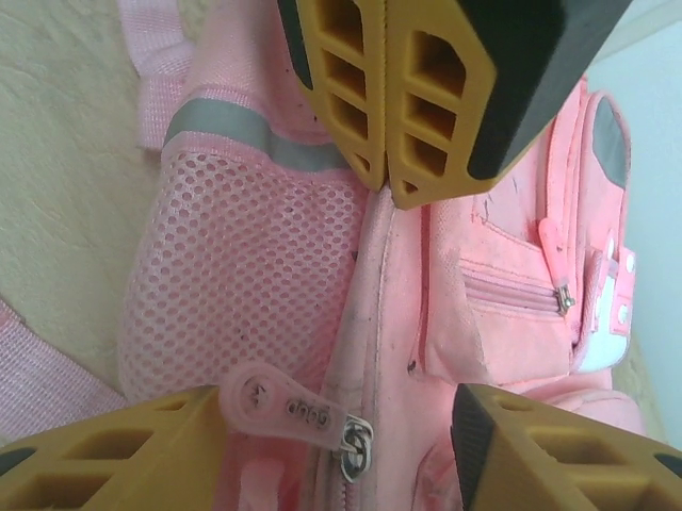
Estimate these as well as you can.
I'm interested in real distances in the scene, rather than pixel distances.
The spot at pixel (x=403, y=295) from the spot at pixel (x=351, y=194), distance? approximately 3.2 cm
How far into the scene is the spot at pixel (x=126, y=94), counting from the camera? approximately 17.0 cm
What's the distance from my viewpoint to the spot at pixel (x=305, y=136)? approximately 12.0 cm
does the spot at pixel (x=157, y=240) exceed 20 cm in distance from the camera
Return a boolean. false
How far away does the spot at pixel (x=403, y=295) sit from the point where this was shot? approximately 11.7 cm
Give me the range from the camera to the spot at pixel (x=351, y=194). approximately 11.8 cm
what is distance of the spot at pixel (x=289, y=349) to the camera approximately 10.8 cm
